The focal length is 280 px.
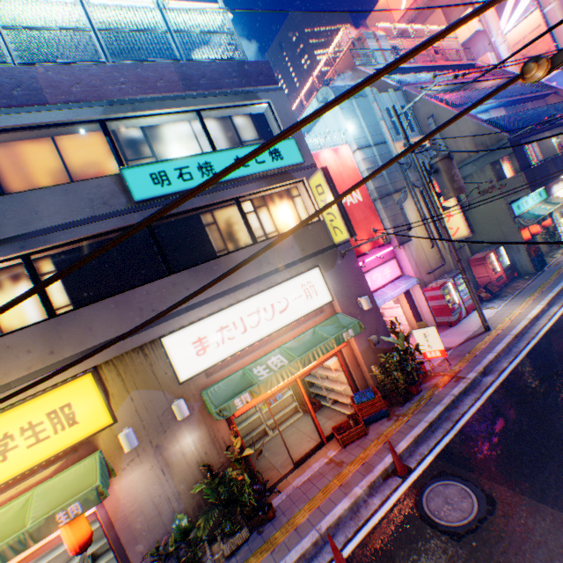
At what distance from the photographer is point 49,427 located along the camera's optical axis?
6152 millimetres

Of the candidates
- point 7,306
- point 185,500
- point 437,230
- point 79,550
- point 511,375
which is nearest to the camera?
point 7,306

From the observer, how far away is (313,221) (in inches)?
414

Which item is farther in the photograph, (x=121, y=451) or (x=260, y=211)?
(x=260, y=211)

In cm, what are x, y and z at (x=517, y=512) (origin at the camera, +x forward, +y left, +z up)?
(519, -436, -426)

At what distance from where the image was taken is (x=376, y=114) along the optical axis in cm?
1439

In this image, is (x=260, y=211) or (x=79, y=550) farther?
(x=260, y=211)

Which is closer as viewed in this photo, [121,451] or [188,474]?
[121,451]

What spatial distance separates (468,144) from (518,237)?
593 cm

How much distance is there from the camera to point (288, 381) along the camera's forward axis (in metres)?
8.73

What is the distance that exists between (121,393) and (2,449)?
2.25 m

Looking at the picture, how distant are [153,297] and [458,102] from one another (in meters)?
21.1

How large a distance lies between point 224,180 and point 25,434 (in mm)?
7778

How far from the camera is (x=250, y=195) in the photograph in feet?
29.9

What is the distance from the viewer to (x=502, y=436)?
22.4 ft

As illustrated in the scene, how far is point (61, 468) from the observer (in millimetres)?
6238

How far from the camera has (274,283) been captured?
29.0 ft

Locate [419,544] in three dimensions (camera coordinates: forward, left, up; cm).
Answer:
(538, -263, -502)

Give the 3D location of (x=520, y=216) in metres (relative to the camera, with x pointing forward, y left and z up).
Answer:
(15.62, -13.25, 3.59)

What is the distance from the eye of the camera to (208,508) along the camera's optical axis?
6.68 meters

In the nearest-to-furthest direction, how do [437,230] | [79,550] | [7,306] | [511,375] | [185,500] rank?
1. [7,306]
2. [79,550]
3. [185,500]
4. [511,375]
5. [437,230]

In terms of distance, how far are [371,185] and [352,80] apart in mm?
12183

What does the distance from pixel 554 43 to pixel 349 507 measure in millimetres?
40668
